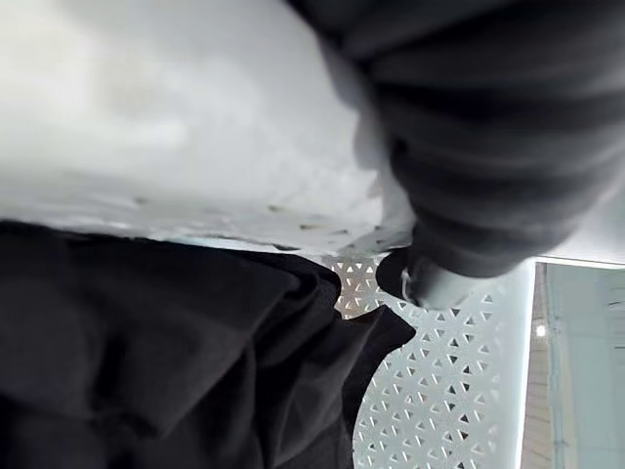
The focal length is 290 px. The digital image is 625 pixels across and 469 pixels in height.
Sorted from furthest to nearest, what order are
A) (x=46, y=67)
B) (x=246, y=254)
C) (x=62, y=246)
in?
(x=246, y=254) → (x=62, y=246) → (x=46, y=67)

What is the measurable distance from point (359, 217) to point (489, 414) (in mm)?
132

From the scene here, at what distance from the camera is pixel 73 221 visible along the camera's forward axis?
0.064 meters

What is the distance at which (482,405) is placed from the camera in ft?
0.477

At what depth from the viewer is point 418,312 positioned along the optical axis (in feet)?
0.535

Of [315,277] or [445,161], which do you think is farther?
[315,277]

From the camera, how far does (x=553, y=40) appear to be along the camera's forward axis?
0.109 feet

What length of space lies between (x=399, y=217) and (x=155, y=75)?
6.2cm

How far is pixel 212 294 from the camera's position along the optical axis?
0.248 ft

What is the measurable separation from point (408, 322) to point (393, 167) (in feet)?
0.401

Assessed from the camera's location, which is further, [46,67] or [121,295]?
[121,295]

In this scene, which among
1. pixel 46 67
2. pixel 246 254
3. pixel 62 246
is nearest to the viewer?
pixel 46 67

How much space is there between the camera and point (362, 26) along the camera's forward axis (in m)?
0.046

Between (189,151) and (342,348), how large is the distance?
0.260 feet

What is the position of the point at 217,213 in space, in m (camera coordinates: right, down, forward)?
(-0.024, -0.007, 0.068)

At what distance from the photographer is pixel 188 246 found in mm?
80

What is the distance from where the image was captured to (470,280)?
81 mm

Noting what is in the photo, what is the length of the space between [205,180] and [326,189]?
26 millimetres

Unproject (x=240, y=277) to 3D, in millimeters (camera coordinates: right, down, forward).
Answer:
(-22, 9, 81)

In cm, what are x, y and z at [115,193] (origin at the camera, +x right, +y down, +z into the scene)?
(-3.9, -1.0, 5.7)

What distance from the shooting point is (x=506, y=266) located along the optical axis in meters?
0.072

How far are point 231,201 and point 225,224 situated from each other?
0.012 metres
